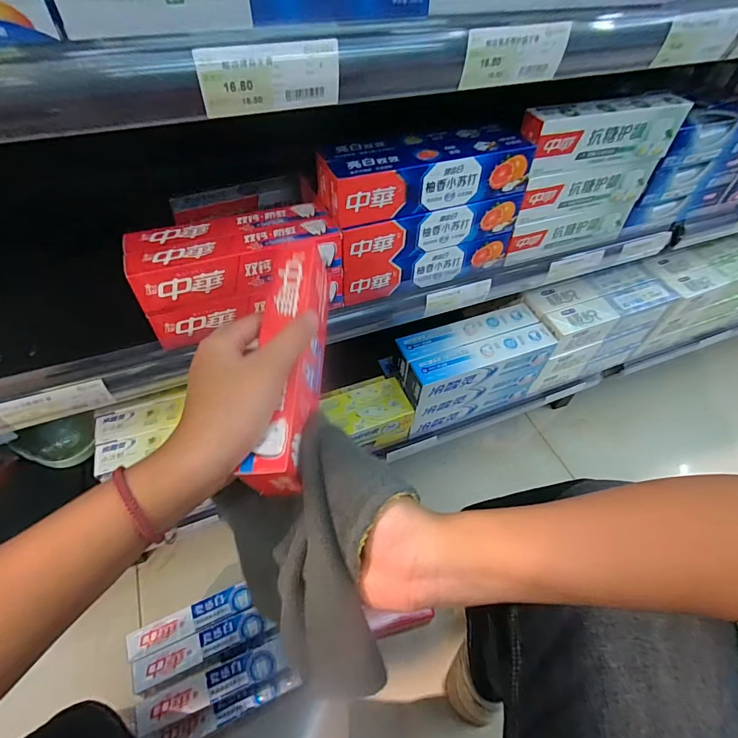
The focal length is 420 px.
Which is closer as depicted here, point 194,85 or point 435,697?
point 194,85

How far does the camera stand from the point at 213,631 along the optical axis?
529mm

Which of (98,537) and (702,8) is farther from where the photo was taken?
(702,8)

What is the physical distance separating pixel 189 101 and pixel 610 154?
42.9 cm

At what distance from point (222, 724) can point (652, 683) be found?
1.653ft

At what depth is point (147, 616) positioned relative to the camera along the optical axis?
0.66 meters

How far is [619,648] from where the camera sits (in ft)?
0.86

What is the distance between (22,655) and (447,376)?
48.5 centimetres

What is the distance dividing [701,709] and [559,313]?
49.8 cm

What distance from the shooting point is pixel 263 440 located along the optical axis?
0.25m

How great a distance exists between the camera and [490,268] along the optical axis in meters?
0.52

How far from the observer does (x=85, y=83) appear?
0.807ft

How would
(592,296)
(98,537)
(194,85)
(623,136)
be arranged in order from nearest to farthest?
(98,537) → (194,85) → (623,136) → (592,296)

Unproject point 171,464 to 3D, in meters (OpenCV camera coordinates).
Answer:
(-0.104, 0.050, 0.219)

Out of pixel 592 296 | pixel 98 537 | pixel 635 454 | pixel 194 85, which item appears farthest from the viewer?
pixel 635 454

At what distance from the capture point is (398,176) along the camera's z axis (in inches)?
15.02

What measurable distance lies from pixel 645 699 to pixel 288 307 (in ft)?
1.10

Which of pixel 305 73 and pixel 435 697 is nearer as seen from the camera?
pixel 305 73

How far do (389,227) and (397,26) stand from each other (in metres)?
0.16

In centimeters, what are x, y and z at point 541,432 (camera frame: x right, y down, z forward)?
(38.7, 14.3, 93.9)

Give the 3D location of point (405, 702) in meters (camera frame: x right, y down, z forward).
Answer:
(0.054, 0.493, 0.618)

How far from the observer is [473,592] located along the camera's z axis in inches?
8.81

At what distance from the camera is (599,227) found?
1.778 feet
